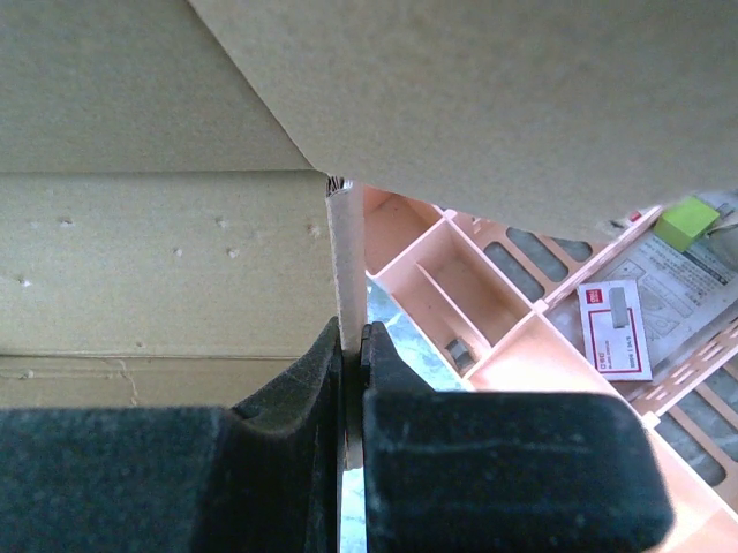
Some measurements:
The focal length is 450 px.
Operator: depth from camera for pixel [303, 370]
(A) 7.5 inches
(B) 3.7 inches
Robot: B
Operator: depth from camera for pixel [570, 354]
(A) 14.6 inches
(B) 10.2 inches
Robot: B
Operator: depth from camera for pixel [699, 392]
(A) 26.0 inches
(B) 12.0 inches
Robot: B
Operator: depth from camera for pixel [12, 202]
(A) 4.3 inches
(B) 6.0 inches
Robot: B
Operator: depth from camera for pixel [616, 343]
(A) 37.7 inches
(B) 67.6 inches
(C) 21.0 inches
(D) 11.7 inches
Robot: D
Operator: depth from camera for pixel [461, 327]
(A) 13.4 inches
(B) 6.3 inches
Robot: A
